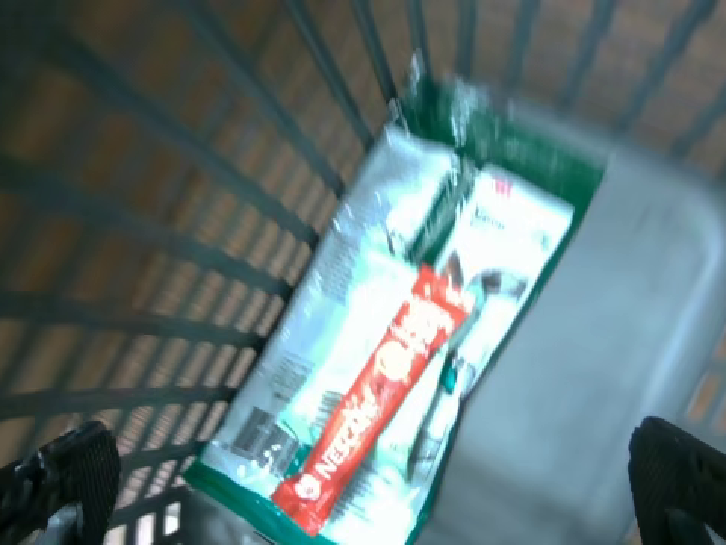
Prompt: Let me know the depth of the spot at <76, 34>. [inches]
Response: 5.2in

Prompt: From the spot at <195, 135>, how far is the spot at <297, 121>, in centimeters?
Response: 6.6cm

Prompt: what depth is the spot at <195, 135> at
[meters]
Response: 0.185m

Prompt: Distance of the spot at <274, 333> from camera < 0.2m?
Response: no

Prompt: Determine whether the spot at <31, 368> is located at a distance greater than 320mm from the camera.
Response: no

